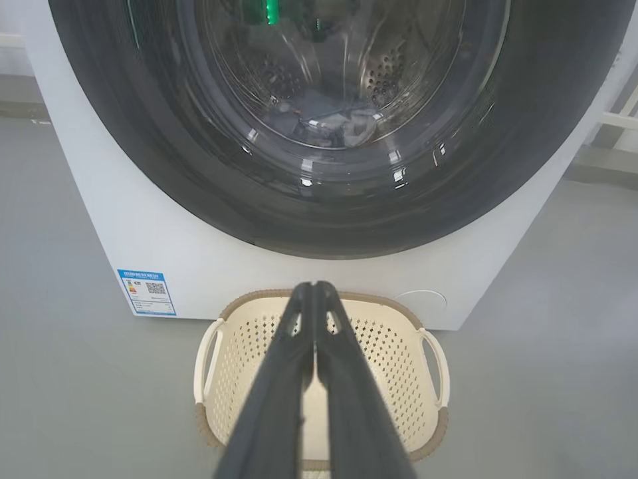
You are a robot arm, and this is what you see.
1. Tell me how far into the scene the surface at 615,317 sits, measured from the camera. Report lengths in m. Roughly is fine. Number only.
0.64
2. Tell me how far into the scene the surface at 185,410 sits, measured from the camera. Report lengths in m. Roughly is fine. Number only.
0.45
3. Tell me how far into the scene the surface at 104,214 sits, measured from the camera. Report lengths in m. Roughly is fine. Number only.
0.40
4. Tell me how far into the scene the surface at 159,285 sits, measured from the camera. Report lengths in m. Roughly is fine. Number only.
0.48
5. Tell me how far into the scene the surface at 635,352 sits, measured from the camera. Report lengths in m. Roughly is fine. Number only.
0.58
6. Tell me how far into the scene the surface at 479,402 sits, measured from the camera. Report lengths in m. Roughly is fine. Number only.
0.49
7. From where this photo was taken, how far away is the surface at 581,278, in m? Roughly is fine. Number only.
0.73
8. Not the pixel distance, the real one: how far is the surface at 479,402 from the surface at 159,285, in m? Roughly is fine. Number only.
0.51
